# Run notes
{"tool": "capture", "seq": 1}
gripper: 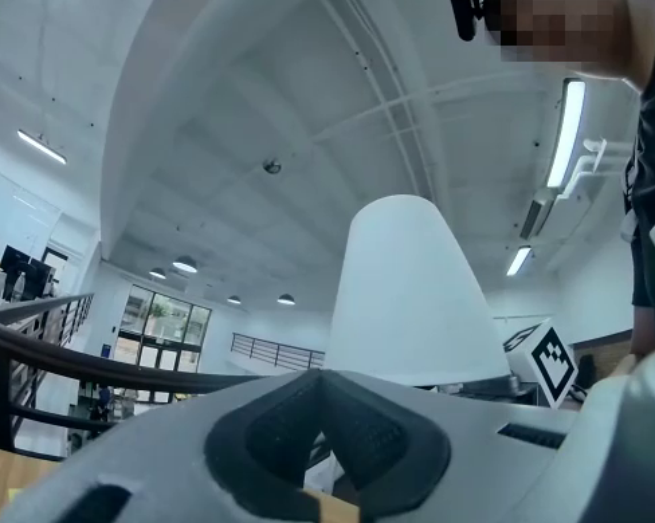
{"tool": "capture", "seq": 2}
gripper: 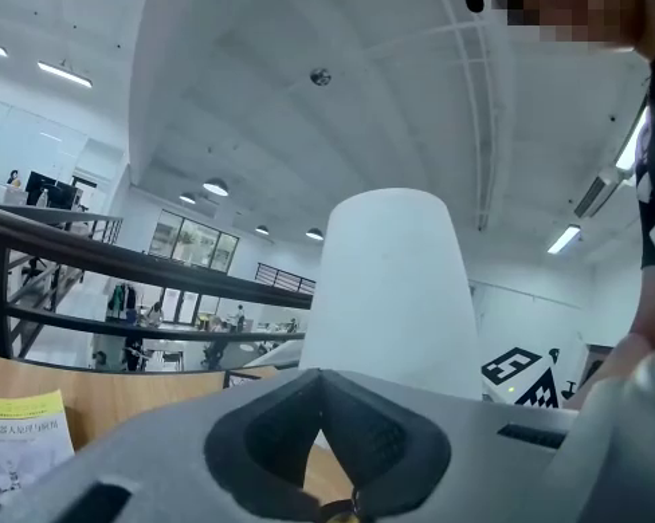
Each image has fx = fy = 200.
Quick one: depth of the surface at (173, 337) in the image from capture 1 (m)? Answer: 6.42 meters
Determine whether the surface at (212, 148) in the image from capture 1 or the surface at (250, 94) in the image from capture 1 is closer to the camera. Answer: the surface at (250, 94) in the image from capture 1
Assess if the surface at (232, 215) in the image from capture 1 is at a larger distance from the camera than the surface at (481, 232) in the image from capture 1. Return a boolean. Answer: true
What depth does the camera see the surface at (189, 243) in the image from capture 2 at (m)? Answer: 6.86 meters
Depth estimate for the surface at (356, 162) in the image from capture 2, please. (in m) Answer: 4.12 meters
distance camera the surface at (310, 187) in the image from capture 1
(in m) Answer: 3.37 meters
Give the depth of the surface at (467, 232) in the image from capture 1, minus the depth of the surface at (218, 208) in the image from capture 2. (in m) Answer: -2.89 meters
